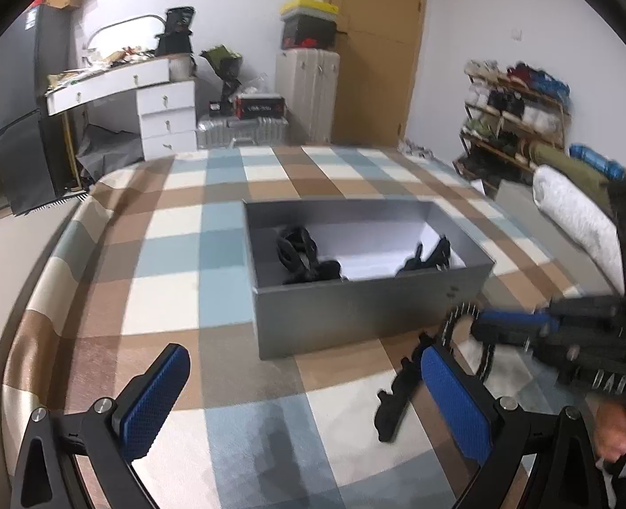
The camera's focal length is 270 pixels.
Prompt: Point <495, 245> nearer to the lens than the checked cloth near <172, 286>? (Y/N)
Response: N

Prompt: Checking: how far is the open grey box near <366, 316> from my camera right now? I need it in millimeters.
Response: The camera is 168 millimeters from the open grey box near <366, 316>.

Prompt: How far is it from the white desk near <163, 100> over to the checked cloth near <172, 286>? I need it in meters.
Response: Just about 1.485 meters.

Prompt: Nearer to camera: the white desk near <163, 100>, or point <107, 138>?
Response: It's the white desk near <163, 100>.

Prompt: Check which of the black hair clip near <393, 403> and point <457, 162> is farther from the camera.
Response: Probably point <457, 162>.

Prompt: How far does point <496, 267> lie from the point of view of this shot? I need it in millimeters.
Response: Roughly 288 millimeters from the viewpoint.

